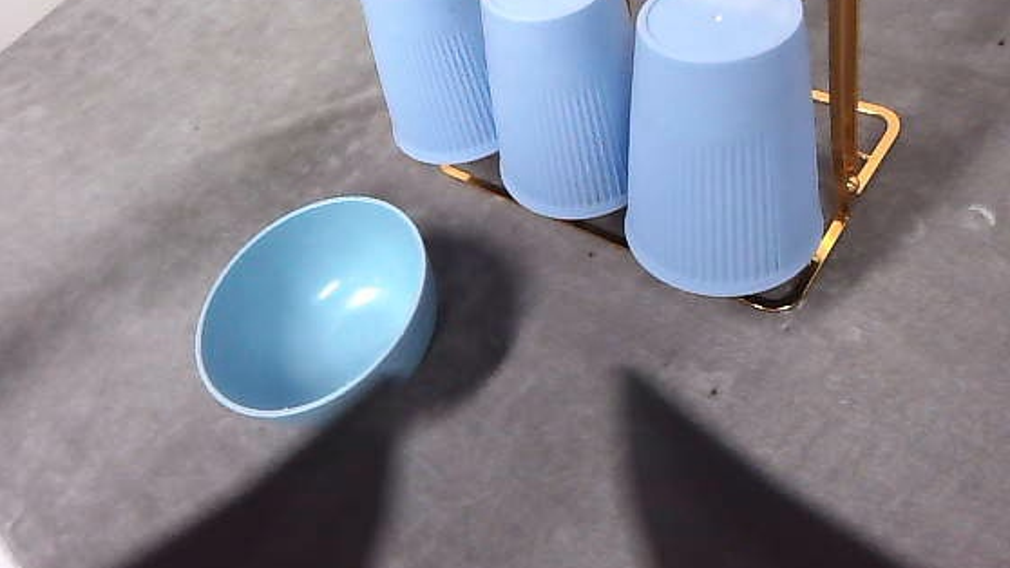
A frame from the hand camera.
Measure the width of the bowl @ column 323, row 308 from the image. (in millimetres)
roughly 116 millimetres

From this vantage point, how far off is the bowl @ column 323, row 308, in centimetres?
roughly 43.5 centimetres

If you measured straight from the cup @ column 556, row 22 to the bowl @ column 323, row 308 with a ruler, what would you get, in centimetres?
roughly 20.8 centimetres

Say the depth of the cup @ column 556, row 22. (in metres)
roughly 0.321 metres

